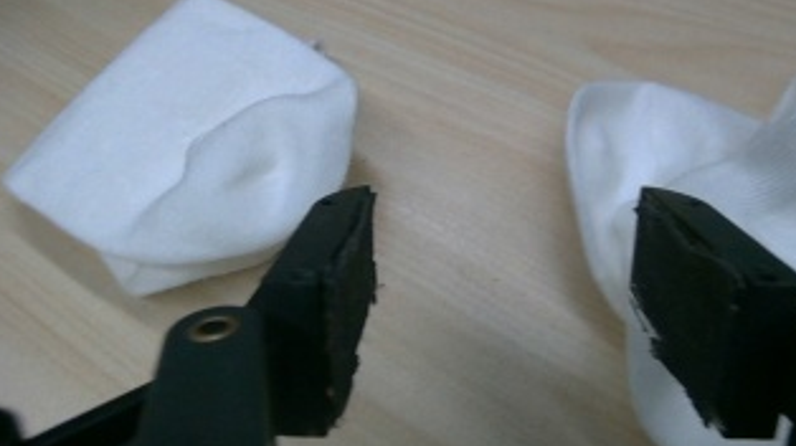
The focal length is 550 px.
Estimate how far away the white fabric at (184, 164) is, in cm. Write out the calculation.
Actual span ≈ 7.6 cm
Edges: (100, 252), (301, 44)
Span in pixels = √((301 − 100)² + (252 − 44)²) = 289 px
Distance = focal length × actual span / span in pixels = 550 × 7.6 / 289 = 14.5 cm
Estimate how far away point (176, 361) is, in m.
0.062
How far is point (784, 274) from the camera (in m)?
0.069
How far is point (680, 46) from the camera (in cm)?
18.8
